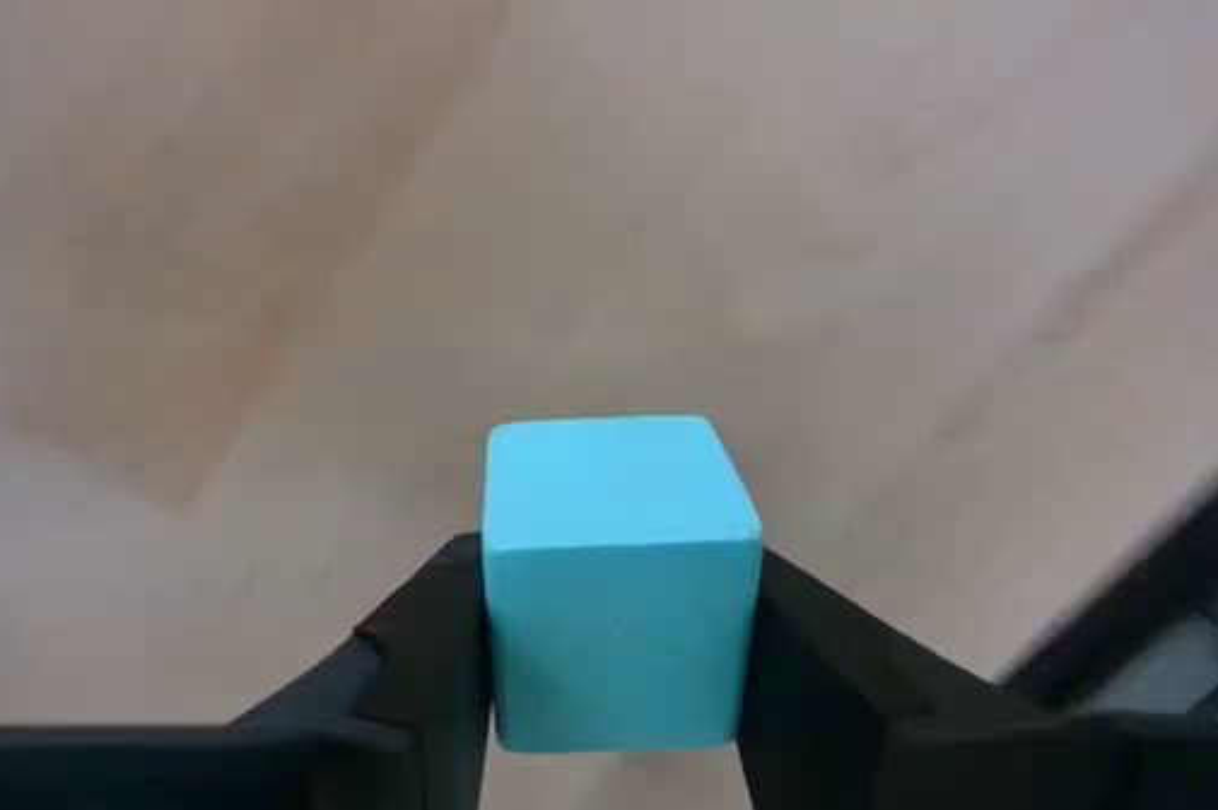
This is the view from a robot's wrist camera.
| the teal cube width | 2.9 cm |
| range to the teal cube | 8.0 cm |
| length (the teal cube) | 4.1 cm |
